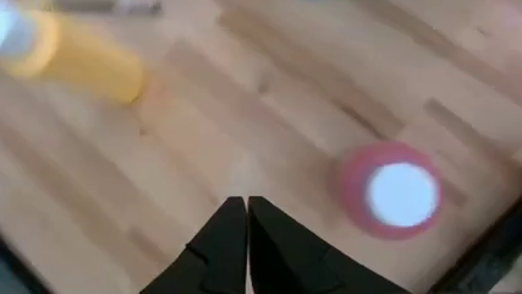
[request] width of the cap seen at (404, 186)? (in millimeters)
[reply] 29 millimeters
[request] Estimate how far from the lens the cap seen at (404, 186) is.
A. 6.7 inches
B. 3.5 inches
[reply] A
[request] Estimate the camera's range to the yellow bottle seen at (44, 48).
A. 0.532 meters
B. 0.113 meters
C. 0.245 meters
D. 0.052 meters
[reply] C
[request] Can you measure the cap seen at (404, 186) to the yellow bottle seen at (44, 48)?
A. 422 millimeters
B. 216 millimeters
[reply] B
